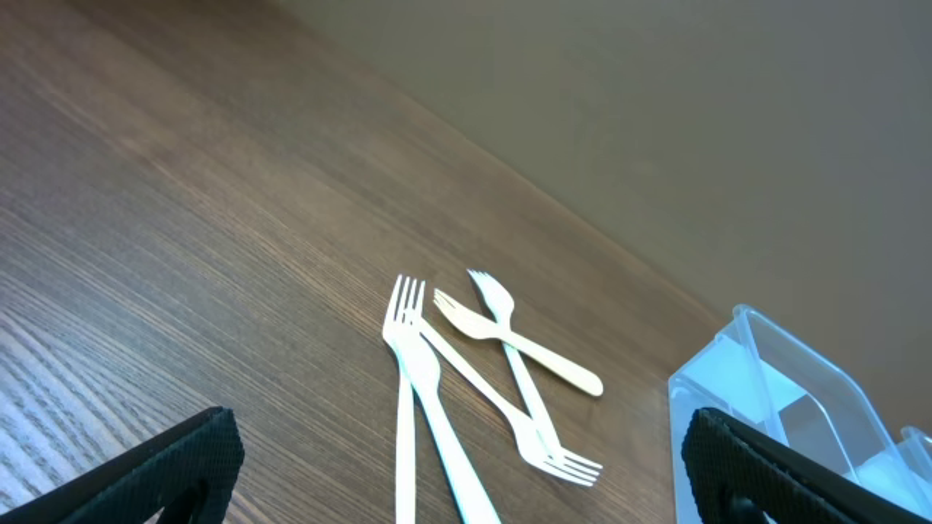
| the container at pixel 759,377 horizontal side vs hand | right |
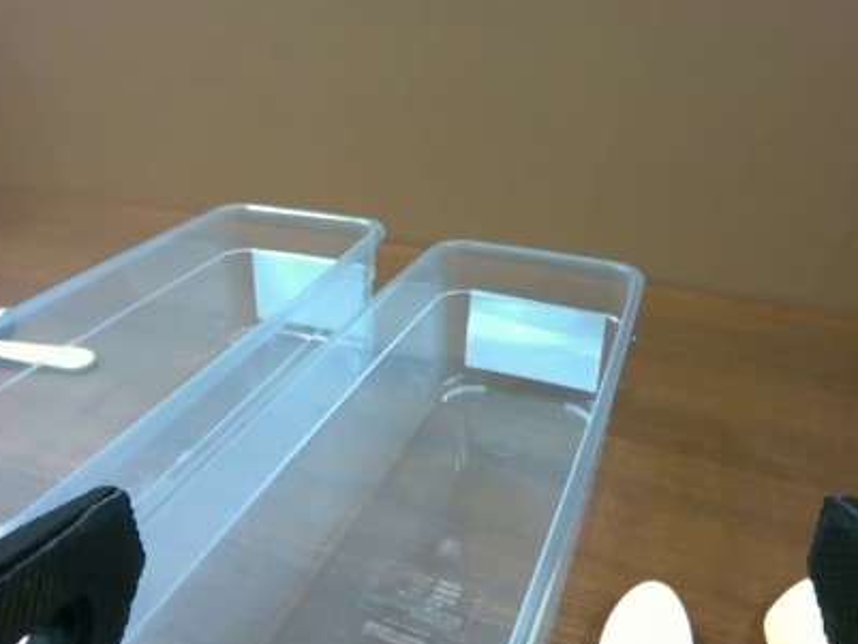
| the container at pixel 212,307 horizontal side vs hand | left |
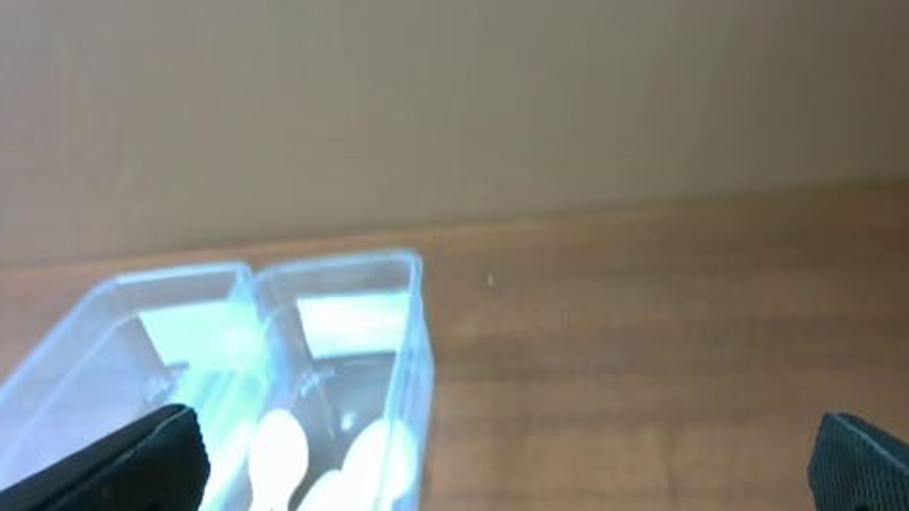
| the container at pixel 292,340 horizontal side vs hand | left |
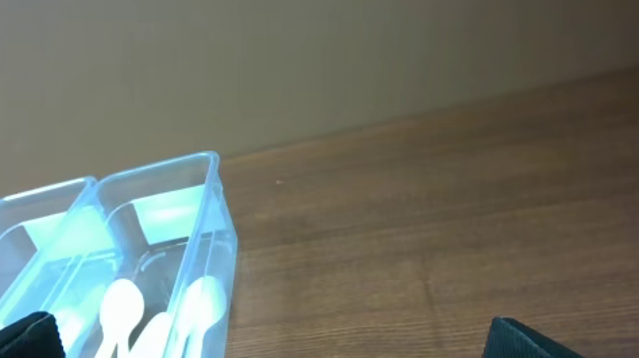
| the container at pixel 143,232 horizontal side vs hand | left |
